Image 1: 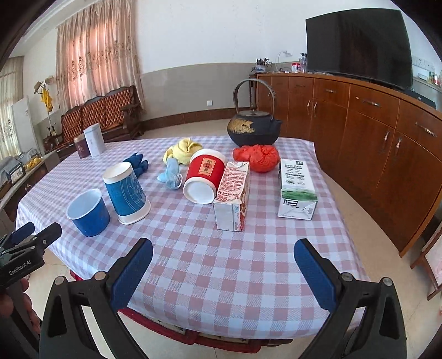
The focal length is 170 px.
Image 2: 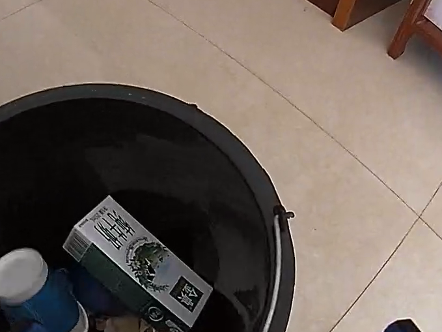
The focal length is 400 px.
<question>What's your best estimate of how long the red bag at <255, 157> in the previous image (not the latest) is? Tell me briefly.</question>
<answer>Roughly 9.5 centimetres at its longest.</answer>
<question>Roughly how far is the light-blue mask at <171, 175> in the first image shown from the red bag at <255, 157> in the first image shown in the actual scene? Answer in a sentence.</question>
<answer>They're about 16.3 centimetres apart.</answer>
